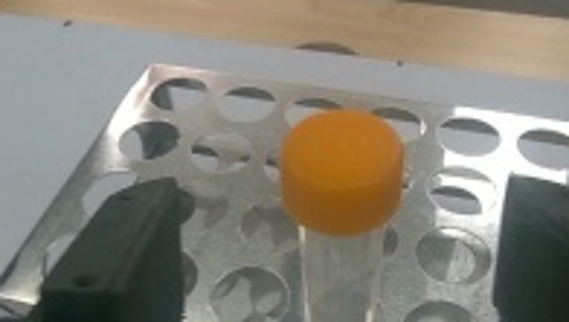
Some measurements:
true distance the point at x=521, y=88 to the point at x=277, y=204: 207 mm
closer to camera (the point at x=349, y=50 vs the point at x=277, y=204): the point at x=277, y=204
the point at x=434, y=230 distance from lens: 161 mm
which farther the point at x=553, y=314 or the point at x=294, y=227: the point at x=294, y=227
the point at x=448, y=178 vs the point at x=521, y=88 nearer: the point at x=448, y=178
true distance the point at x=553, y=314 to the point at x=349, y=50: 325 mm
